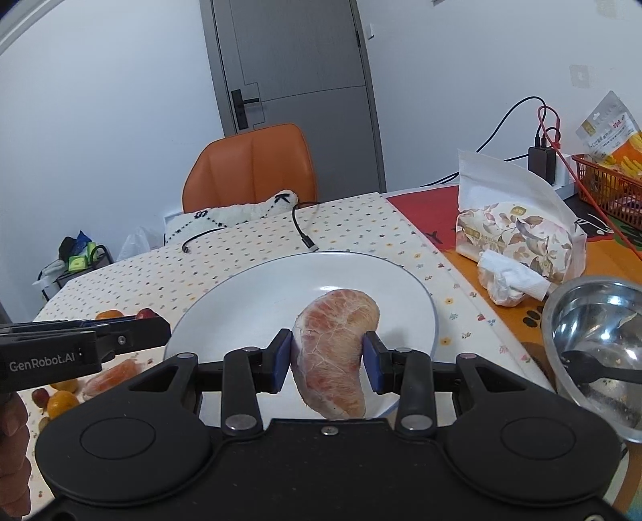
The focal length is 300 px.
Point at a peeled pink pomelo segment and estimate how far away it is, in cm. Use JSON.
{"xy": [331, 328], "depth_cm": 12.6}
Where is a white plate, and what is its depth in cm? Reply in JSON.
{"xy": [246, 310], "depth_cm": 27.3}
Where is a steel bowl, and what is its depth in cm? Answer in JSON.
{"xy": [571, 317], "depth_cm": 16.0}
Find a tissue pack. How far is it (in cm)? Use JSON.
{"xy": [520, 232], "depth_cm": 24.2}
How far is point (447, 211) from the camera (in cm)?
44.6
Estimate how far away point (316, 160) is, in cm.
168.8
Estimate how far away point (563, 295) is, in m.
0.165
